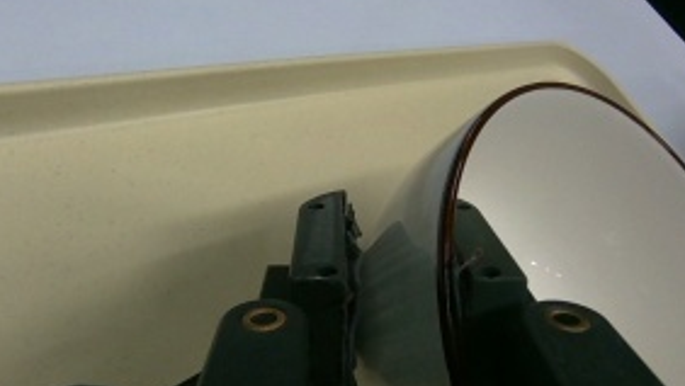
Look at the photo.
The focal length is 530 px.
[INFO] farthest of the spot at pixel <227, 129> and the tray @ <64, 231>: the spot at pixel <227, 129>
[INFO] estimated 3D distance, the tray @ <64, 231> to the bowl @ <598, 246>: 0.165 m
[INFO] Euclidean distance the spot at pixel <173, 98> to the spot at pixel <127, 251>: 0.052 m
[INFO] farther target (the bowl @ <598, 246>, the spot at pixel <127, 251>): the bowl @ <598, 246>
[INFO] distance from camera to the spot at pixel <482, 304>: 0.078 m
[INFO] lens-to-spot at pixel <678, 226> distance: 0.172 m
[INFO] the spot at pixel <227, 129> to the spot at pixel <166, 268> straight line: 0.053 m
